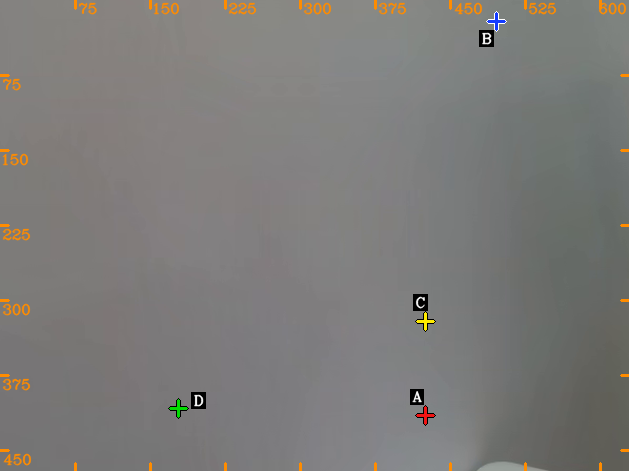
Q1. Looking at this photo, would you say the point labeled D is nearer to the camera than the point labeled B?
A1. yes

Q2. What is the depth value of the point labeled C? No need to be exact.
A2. 63 cm

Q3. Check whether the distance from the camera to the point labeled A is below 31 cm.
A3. no

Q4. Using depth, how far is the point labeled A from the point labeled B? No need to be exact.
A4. 44 cm

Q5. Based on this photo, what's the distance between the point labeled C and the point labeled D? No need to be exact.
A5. 29 cm

